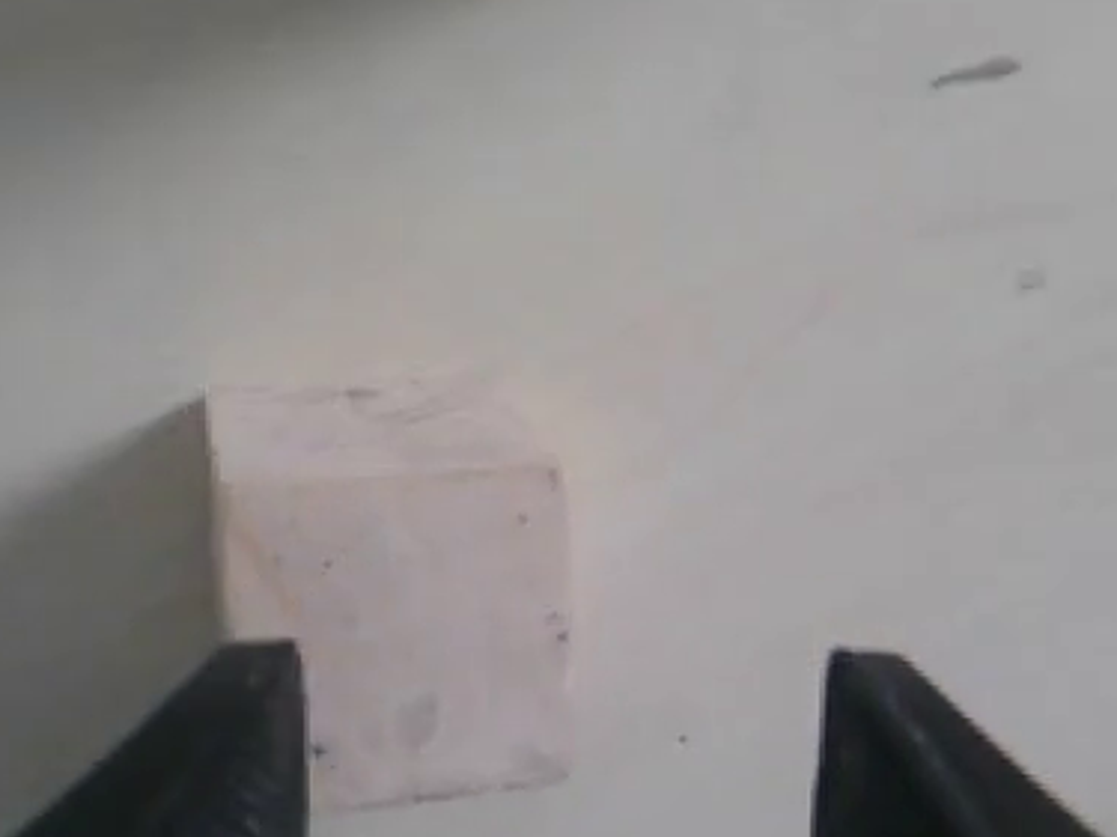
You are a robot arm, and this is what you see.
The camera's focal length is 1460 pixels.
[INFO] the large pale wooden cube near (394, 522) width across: 3.8 cm
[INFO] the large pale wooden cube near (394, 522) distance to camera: 16.0 cm
